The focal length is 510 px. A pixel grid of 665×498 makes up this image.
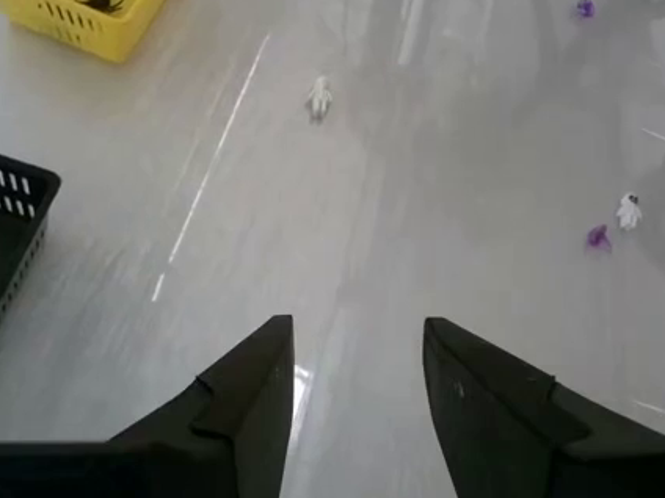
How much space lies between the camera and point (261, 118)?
39.0 cm

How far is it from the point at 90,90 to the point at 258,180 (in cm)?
13.7

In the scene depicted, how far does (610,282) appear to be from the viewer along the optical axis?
1.408ft

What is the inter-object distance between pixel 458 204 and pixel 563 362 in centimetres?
14.4

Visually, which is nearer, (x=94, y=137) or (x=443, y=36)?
(x=94, y=137)

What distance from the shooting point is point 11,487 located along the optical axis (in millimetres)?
35

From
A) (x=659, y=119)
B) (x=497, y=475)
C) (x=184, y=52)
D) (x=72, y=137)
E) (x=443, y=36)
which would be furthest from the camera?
(x=659, y=119)

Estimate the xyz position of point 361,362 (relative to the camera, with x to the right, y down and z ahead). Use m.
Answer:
(0.019, 0.076, 0.339)

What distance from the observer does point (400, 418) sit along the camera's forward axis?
33.2cm

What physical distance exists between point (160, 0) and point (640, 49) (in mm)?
510

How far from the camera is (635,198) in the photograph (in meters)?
0.463

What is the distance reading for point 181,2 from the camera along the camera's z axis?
0.412 m

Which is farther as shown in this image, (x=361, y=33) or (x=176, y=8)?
(x=361, y=33)

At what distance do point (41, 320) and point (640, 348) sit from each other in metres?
0.437

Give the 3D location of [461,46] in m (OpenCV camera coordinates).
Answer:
(0.123, -0.193, 0.486)

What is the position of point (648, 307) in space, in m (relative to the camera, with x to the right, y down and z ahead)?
(0.264, 0.049, 0.431)

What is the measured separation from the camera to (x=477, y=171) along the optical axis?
1.418ft

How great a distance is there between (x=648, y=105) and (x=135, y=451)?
62.8cm

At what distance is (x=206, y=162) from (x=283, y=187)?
2.28 inches

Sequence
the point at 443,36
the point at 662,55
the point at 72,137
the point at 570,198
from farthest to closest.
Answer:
the point at 662,55 → the point at 443,36 → the point at 570,198 → the point at 72,137

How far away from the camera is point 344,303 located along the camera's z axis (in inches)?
13.84

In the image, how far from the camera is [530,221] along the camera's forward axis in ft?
1.404
